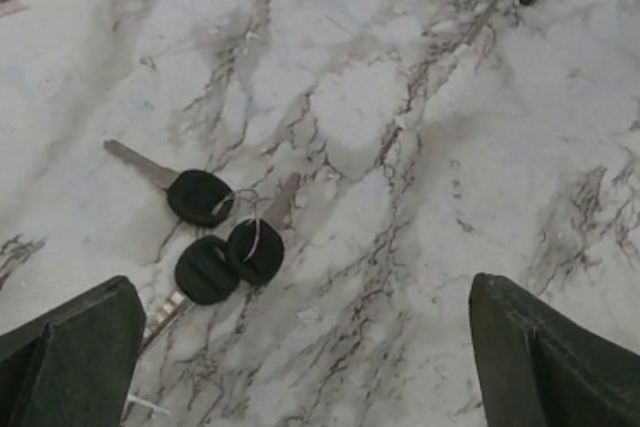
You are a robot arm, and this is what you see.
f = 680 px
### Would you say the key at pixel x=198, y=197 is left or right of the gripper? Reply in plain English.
Relative to my fingers, the key at pixel x=198, y=197 is on my left.

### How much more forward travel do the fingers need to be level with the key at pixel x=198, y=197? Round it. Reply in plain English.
Counting only the direction the gripper points, the key at pixel x=198, y=197 is ahead of the jaw tips by 0.11 m.

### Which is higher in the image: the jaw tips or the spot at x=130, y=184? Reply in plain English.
In the image, the spot at x=130, y=184 appears higher than the jaw tips.

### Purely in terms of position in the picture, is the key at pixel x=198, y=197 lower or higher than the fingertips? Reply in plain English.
In the picture, the key at pixel x=198, y=197 appears higher than the fingertips.

